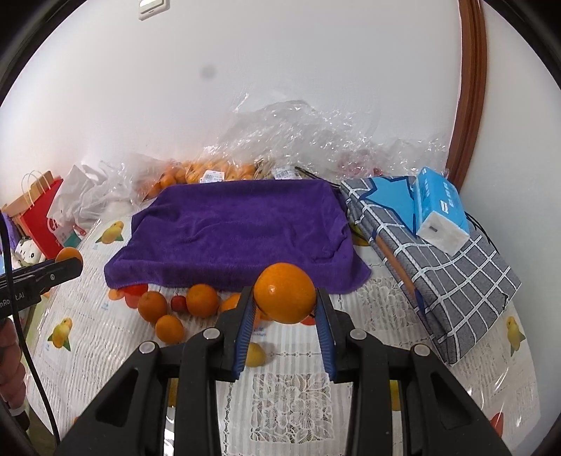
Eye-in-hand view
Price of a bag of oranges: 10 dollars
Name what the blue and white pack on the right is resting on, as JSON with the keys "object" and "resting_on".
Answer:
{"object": "blue and white pack", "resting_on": "checked cloth"}
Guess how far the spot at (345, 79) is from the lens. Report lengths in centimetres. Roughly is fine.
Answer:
Approximately 38 cm.
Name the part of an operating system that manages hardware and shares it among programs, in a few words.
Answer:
The kernel
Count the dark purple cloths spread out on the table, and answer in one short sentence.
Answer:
There is one dark purple cloth on the table.
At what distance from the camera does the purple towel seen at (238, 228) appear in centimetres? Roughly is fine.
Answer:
Approximately 34 cm.
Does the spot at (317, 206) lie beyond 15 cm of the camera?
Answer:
Yes.
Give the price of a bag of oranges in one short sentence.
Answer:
A bag of oranges costs 10 dollars.
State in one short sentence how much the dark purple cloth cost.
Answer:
I can't tell what the purple cloth cost from a photo.
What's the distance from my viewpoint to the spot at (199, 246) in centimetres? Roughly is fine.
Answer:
Approximately 32 cm.
